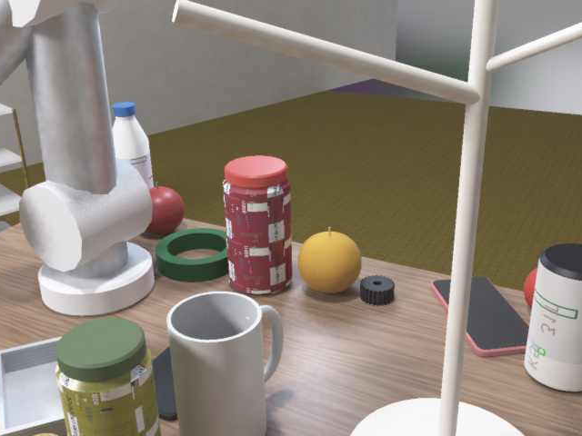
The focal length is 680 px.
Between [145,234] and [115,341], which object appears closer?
[115,341]

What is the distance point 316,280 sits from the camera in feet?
2.480

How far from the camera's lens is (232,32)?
34.9 centimetres

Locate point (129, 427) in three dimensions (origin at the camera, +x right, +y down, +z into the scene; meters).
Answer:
(-0.115, 0.149, 0.477)

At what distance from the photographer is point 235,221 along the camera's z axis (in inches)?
29.44

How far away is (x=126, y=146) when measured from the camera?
922mm

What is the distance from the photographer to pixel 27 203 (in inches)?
28.60

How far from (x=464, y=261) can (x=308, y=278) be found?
1.088 ft

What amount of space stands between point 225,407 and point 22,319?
0.334 meters

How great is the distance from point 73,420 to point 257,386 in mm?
144

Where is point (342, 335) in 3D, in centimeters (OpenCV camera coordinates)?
(5.3, 12.3, 70.5)

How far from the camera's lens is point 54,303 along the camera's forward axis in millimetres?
748

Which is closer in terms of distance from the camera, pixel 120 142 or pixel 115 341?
pixel 115 341

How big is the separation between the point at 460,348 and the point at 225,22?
0.907ft

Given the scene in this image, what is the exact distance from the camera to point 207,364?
507mm

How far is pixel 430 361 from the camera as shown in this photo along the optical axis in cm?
66.3

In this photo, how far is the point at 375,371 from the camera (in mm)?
650

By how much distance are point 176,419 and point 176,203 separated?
1.285ft

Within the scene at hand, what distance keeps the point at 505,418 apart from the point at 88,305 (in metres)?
0.441

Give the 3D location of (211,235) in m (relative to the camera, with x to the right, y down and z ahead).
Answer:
(-0.105, 0.023, 0.887)
